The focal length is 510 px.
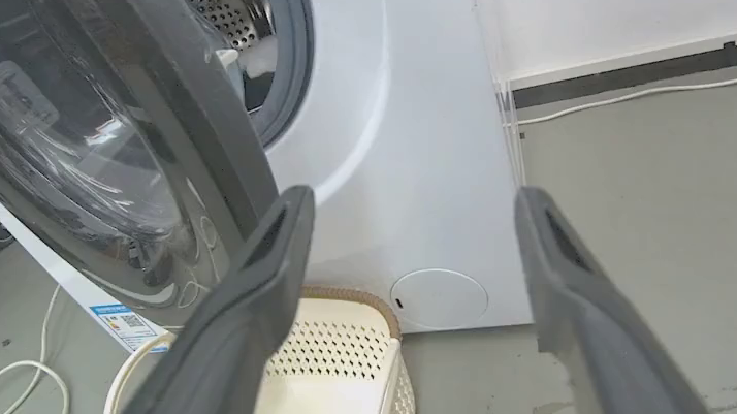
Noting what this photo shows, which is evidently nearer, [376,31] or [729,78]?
[376,31]

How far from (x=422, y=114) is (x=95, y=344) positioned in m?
0.754

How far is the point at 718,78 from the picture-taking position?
0.894 metres

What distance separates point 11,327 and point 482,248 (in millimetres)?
978

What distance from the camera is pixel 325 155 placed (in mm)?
520

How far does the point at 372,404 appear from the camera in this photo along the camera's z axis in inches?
24.73

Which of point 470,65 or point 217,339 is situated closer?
point 217,339

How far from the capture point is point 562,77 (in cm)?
95.6

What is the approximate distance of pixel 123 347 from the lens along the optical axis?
802mm

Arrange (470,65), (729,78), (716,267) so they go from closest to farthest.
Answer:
1. (470,65)
2. (716,267)
3. (729,78)

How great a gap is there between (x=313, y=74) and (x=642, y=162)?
591mm

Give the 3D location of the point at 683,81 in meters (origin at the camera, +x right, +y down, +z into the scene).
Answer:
(0.603, -0.242, 0.923)

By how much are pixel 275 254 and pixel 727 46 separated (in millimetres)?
1037

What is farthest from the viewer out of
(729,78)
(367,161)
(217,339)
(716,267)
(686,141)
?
(729,78)

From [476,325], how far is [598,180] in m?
0.354

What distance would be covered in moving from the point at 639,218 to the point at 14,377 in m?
1.068

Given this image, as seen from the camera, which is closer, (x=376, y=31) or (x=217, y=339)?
(x=217, y=339)

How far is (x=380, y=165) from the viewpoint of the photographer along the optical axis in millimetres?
498

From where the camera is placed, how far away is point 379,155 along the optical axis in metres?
0.491

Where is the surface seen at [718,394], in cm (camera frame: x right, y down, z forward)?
(37.3, 20.0, 50.2)

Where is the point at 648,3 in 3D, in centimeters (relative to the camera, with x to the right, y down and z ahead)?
(49.0, -35.6, 84.9)

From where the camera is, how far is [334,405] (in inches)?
25.52

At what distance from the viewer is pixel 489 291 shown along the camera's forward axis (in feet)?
1.910
